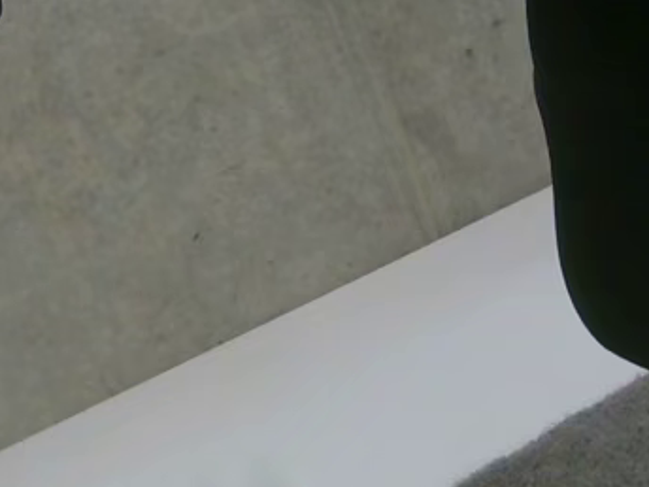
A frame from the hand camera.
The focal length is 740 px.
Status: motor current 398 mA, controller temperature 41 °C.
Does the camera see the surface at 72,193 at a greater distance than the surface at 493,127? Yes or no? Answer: no
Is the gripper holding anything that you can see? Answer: Nothing that can be seen
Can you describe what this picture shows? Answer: A mottled grey surface meets a smooth white one along a slanted edge, with a dark rounded shape at the right and a fuzzy grey-brown surface in the bottom right corner.
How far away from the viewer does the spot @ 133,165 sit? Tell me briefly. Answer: Measured from the camera, the spot @ 133,165 is 0.639 m away.
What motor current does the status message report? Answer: The motor current is 398 mA.
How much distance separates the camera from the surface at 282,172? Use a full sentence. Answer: The surface at 282,172 lies at roughly 0.677 m from the camera.
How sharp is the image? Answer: Somewhat soft and grainy
